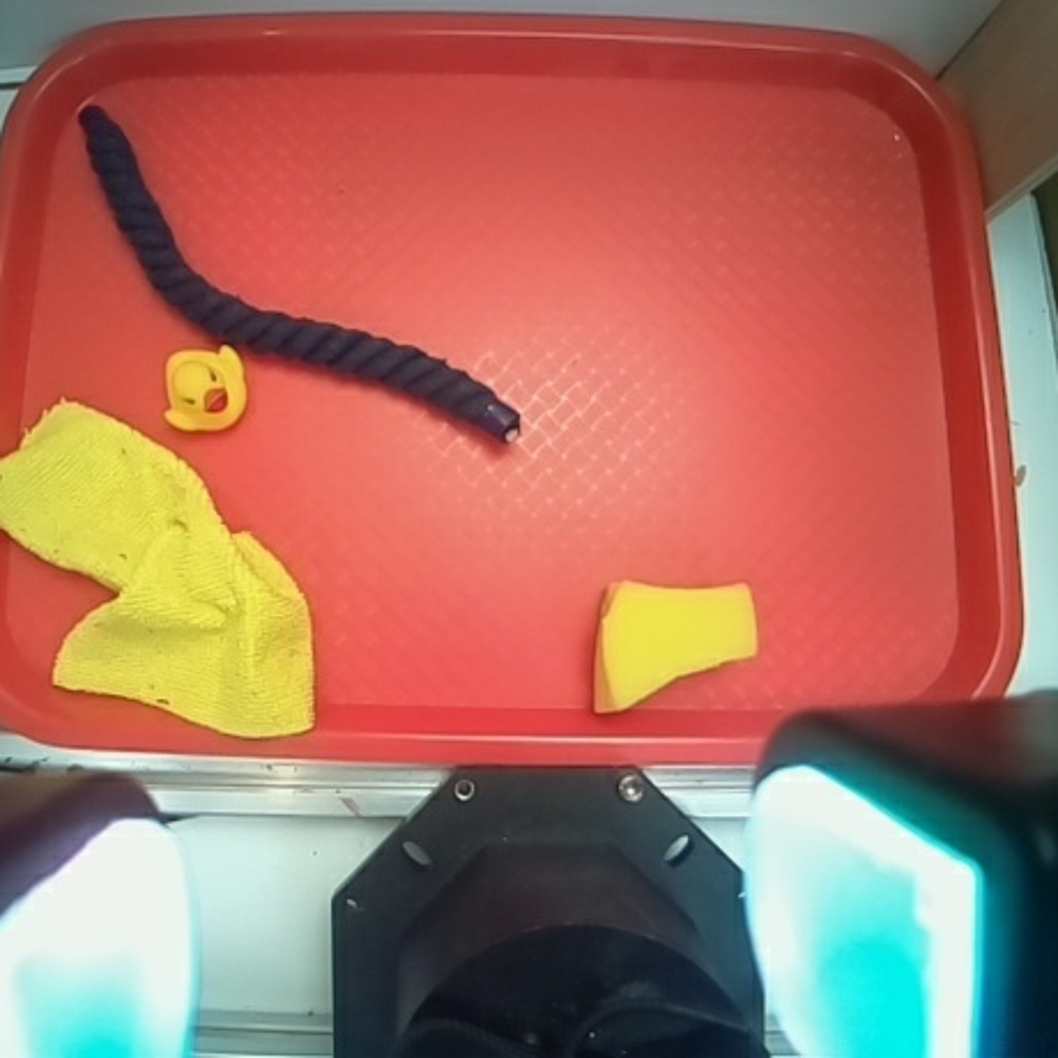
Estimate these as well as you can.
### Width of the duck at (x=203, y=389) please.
Approximately 3.0 centimeters.

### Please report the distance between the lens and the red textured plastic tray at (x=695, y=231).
Approximately 30.7 centimeters.

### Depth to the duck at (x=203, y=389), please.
Approximately 28.1 centimeters.

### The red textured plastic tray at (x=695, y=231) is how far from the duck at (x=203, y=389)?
Approximately 20.6 centimeters.

